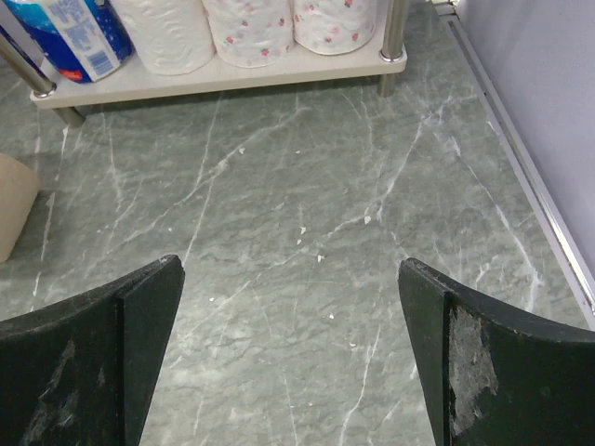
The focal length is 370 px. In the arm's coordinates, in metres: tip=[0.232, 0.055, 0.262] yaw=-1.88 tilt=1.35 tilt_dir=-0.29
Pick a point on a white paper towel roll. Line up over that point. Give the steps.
White paper towel roll: at (253, 30)
Spot straight below the gripper: (326, 347)
Gap right in the picture ≈ -0.071 m
Gap up in the picture ≈ 0.338 m
Picture right, in the arm's axes = (cos(yaw), sin(yaw)) = (cos(-1.88), sin(-1.88)) = (-0.304, -0.953)
Picture up, in the arm's axes = (-sin(yaw), cos(yaw)) = (0.953, -0.304)
Move = gap right × picture right + gap up × picture up = -0.071 × (-0.304, -0.953) + 0.338 × (0.953, -0.304) = (0.344, -0.035) m
Target = tip + move = (0.232, 0.055) + (0.344, -0.035) = (0.576, 0.020) m
Distance to move = √(0.344² + (-0.035)²) = 0.346 m
Lined up before the move (within 0.02 m)? 0.346 ≥ 0.02, so no
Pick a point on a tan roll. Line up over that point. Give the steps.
Tan roll: at (19, 181)
Spot straight below the gripper: (326, 347)
Gap right in the picture ≈ -0.360 m
Gap up in the picture ≈ 0.182 m
Picture right, in the arm's axes = (cos(yaw), sin(yaw)) = (cos(-1.88), sin(-1.88)) = (-0.304, -0.953)
Picture up, in the arm's axes = (-sin(yaw), cos(yaw)) = (0.953, -0.304)
Move = gap right × picture right + gap up × picture up = -0.360 × (-0.304, -0.953) + 0.182 × (0.953, -0.304) = (0.283, 0.288) m
Target = tip + move = (0.232, 0.055) + (0.283, 0.288) = (0.515, 0.343) m
Distance to move = √(0.283² + 0.288²) = 0.404 m
Lined up before the move (within 0.02 m)? 0.404 ≥ 0.02, so no
